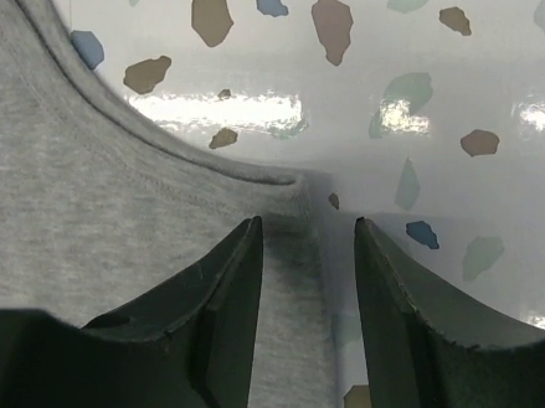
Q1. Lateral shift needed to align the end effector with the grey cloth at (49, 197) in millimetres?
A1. 93 millimetres to the left

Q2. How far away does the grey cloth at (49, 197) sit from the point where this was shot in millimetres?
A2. 175 millimetres

